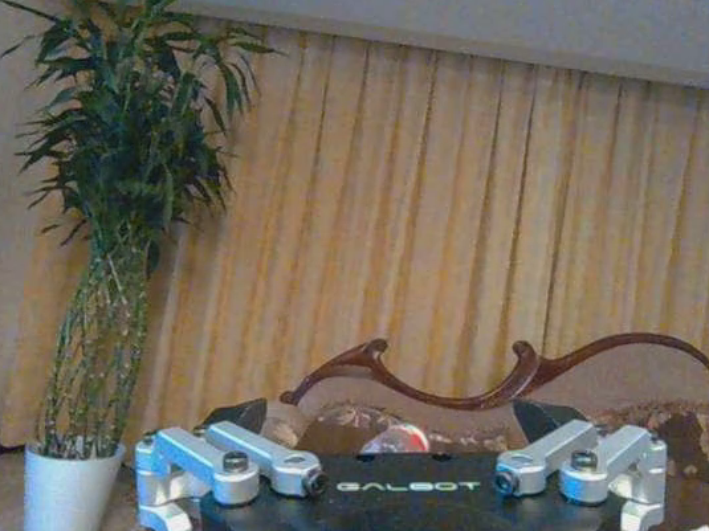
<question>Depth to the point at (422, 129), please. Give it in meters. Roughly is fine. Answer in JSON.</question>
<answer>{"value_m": 2.6}</answer>
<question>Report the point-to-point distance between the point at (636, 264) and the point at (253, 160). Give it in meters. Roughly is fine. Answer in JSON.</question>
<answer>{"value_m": 2.0}</answer>
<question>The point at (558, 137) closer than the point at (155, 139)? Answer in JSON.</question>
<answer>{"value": false}</answer>
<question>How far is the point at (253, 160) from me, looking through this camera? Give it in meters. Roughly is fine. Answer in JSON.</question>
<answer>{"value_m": 2.6}</answer>
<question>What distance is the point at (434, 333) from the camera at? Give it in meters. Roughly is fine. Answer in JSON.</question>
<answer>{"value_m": 2.5}</answer>
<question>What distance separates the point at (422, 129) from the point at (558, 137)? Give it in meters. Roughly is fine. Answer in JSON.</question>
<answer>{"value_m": 0.7}</answer>
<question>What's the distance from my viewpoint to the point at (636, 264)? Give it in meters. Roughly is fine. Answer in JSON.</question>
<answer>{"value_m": 2.5}</answer>
